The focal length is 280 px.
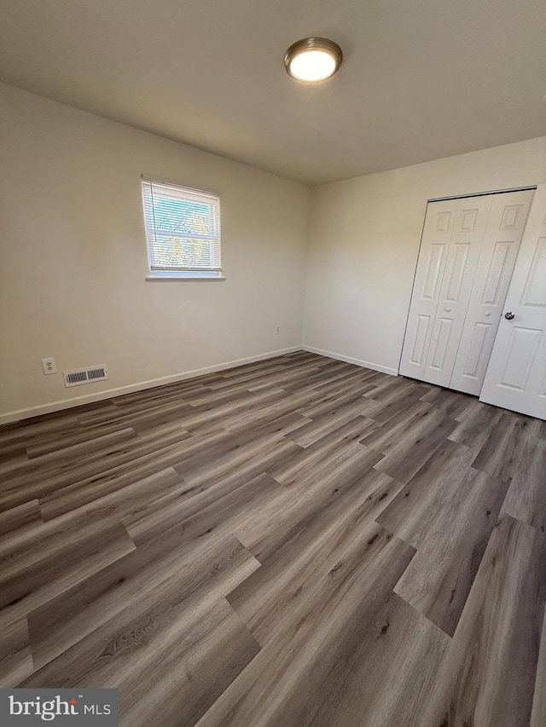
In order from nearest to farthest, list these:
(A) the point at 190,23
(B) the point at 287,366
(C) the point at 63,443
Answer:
(A) the point at 190,23 → (C) the point at 63,443 → (B) the point at 287,366

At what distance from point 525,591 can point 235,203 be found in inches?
159

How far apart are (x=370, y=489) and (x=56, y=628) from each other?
5.38 feet

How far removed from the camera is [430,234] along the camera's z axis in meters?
3.29

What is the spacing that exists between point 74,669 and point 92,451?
1.38 metres

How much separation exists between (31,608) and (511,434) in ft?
11.1

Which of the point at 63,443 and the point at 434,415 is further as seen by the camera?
the point at 434,415

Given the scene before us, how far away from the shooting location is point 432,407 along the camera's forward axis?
9.64 feet

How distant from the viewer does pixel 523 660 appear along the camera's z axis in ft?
3.39

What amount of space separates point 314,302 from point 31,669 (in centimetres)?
449

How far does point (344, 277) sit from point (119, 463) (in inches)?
145

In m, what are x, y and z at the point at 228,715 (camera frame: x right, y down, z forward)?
(-0.14, 1.09, 0.87)

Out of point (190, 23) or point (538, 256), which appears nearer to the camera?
point (190, 23)

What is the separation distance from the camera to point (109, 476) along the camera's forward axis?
185cm

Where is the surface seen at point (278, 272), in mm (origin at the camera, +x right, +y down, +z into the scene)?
(83, -1370, 4215)

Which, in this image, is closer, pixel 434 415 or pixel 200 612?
pixel 200 612

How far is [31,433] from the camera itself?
2.28m

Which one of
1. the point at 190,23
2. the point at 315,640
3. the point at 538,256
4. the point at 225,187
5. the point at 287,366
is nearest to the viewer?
the point at 315,640

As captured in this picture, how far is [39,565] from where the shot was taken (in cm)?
130

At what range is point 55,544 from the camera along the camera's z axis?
4.60ft

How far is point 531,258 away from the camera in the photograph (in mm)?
2621

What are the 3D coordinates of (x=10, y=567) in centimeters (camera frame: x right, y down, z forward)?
(-120, 93, 128)

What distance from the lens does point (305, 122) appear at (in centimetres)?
238
